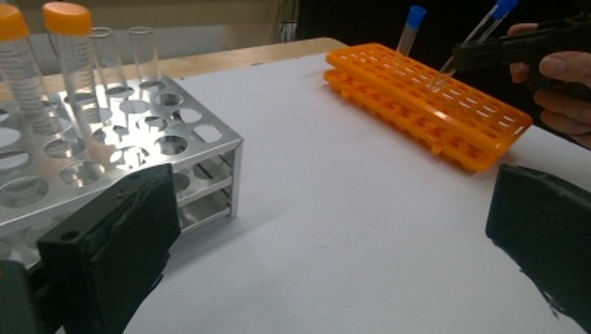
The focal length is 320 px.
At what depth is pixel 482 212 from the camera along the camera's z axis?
0.992 ft

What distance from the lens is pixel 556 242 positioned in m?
0.071

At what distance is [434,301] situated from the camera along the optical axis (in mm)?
219

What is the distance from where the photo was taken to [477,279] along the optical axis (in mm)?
240

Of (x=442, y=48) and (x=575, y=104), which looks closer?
(x=575, y=104)

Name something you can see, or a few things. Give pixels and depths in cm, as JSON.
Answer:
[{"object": "held tube", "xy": [474, 38], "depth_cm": 33.0}]

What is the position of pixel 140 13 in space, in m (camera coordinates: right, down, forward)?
(-0.678, -0.672, 1.393)

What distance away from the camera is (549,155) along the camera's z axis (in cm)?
40.4

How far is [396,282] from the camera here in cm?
22.5

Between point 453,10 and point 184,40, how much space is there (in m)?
1.764

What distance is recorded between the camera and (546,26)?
1.021 ft

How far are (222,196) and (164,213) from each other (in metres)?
0.155

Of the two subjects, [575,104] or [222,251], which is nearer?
[222,251]

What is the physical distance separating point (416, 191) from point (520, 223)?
0.774 ft

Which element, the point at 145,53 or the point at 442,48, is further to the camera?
the point at 442,48

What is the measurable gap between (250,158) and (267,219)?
7.6 centimetres

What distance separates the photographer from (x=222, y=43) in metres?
2.212

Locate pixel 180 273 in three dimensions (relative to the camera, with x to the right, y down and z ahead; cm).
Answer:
(-7.4, 6.8, 20.2)
